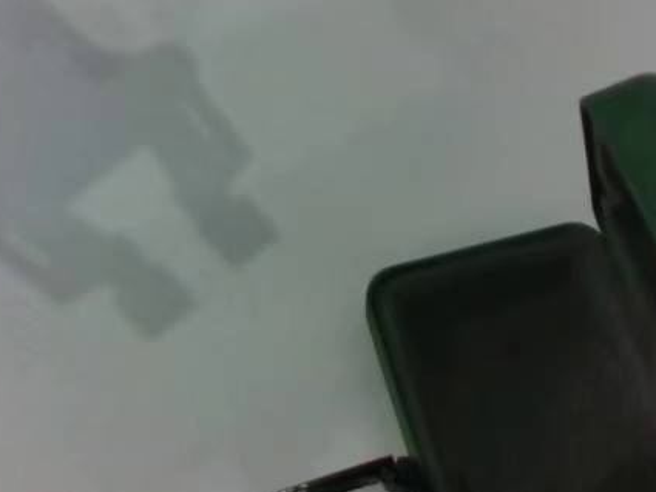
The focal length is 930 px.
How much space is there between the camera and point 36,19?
0.320 meters

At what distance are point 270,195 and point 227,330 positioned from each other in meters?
0.047

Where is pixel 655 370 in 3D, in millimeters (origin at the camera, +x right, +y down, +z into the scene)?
(85, 33, 250)

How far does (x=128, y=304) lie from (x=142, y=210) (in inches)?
1.25

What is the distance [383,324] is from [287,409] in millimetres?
35

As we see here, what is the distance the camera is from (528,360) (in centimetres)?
25.4

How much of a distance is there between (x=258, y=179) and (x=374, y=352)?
0.067 meters

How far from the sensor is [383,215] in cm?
28.4

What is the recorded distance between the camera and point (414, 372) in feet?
0.826

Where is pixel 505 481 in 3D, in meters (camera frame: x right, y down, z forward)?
(0.045, 0.060, 0.239)

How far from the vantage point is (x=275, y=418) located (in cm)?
25.5

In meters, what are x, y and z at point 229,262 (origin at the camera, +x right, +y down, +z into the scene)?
(-0.029, 0.005, 0.276)

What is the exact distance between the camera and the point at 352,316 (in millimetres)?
269

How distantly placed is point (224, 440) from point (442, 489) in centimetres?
5.9

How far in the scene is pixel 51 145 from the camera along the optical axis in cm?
29.6

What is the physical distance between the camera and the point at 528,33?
0.316m

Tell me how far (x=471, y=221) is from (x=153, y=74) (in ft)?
0.377

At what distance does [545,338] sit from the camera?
0.844 feet
